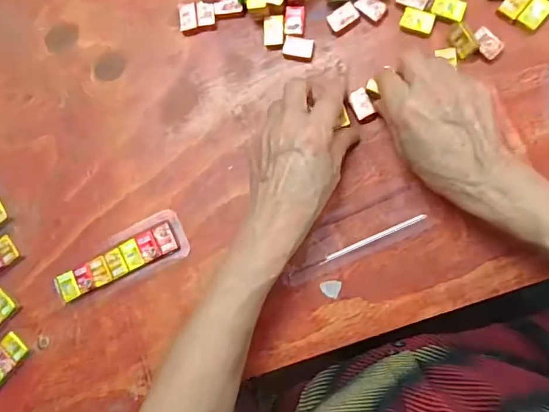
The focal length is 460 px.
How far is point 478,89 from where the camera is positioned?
31.7 centimetres

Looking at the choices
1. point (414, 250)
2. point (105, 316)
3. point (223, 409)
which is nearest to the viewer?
point (223, 409)

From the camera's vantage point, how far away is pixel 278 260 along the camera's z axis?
0.342m

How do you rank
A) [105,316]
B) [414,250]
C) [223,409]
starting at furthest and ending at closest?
[105,316] → [414,250] → [223,409]

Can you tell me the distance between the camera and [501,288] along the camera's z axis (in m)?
0.368

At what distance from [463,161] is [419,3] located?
0.525ft

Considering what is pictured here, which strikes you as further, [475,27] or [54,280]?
[54,280]

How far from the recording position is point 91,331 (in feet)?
1.399

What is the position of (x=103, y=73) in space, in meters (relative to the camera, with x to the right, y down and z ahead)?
(-0.163, -0.127, 0.441)

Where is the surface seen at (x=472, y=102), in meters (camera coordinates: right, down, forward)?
(0.137, -0.072, 0.316)

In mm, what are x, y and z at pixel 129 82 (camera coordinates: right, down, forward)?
(-136, -117, 435)

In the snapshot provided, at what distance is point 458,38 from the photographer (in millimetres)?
375

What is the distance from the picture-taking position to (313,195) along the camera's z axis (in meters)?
0.341

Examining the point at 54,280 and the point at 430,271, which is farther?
the point at 54,280

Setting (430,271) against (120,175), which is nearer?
(430,271)

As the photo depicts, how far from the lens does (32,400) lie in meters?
0.426

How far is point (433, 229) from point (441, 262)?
28 millimetres

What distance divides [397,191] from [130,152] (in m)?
0.245

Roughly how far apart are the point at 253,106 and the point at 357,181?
0.115 meters

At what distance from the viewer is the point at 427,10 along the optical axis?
380 mm

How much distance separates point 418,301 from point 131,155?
287mm

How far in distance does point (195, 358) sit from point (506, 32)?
35.6 centimetres

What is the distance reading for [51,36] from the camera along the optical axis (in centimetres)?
44.9
